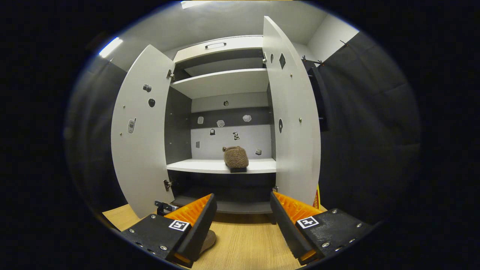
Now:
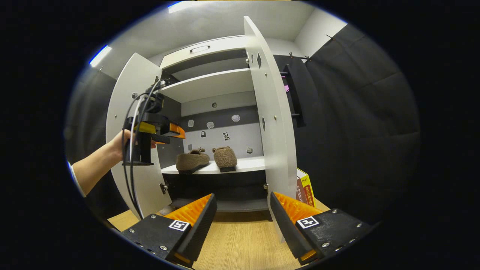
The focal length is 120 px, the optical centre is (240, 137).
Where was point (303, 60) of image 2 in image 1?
[316, 65]
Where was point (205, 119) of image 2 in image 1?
[215, 116]
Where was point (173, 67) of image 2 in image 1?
[186, 62]
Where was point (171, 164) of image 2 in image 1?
[178, 160]
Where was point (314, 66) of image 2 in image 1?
[327, 71]
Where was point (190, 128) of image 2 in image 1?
[200, 124]
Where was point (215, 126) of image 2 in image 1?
[225, 125]
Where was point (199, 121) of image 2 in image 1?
[209, 119]
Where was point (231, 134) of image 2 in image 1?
[241, 134]
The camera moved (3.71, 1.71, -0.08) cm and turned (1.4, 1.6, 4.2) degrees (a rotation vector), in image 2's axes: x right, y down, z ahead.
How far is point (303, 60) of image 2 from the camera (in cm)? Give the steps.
Same point in image 1: (316, 65)
Lens distortion: too large to triangulate
Depth by eye ≈ 84.4 cm
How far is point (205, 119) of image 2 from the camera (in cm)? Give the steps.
Same point in image 1: (215, 116)
Lens distortion: small
With the camera's turn undone = (215, 116) rotated by (-1.4, -1.6, -4.2) degrees = (210, 121)
Parallax in x = 210 - 205 = 5 px, too small to triangulate
Depth by eye ≈ 73.5 cm
